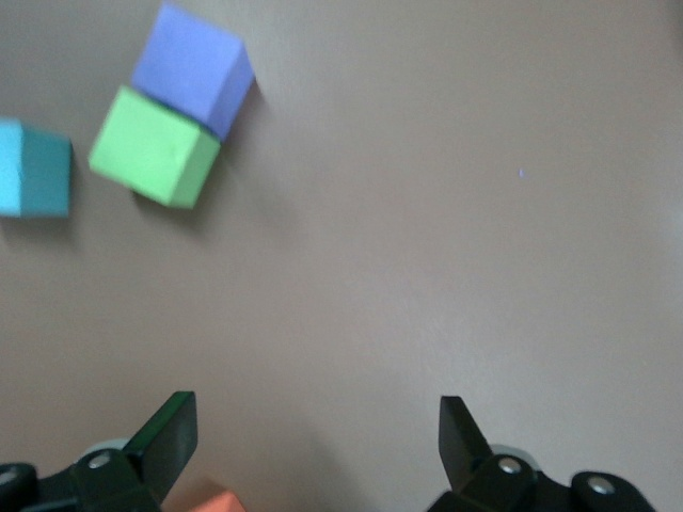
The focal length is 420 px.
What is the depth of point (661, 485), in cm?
40.3
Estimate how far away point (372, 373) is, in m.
0.374
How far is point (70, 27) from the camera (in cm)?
33.4
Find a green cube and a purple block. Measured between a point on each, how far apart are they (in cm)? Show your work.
Green cube: pixel (153, 149), depth ~ 28.9 cm
Purple block: pixel (193, 68), depth ~ 28.8 cm
Difference across the image ~ 6.4 cm
Depth difference = 28.9 - 28.8 = 0.1 cm
Total distance = sqrt(difference across the image**2 + depth difference**2) = sqrt(6.4**2 + 0.1**2) = 6.4 cm
